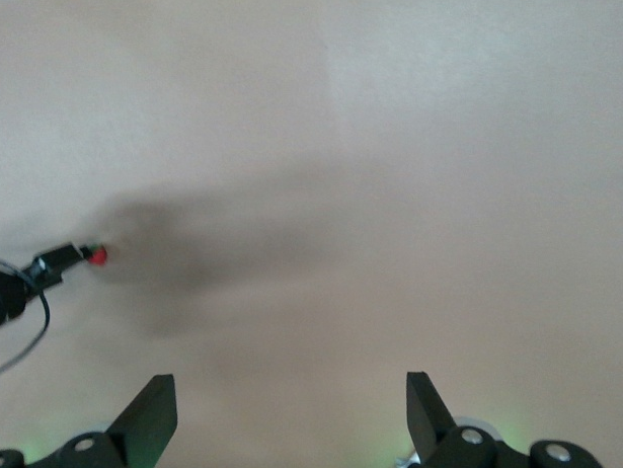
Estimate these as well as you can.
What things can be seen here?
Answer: Two dark gripper fingers, a black device with a red tip and a cable, and a pale surface with a shadow.
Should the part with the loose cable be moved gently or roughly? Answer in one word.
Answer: Gently
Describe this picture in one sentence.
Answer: Dark gripper fingers show along the bottom edge, and a black device reaches in from the left toward a plain pale surface with a soft shadow on it.
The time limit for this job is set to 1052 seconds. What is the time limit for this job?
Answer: 1052 seconds
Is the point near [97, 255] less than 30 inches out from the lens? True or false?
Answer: True.
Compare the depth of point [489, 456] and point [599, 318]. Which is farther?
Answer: Point [599, 318] is deeper.
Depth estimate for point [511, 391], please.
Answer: 25.4 inches.
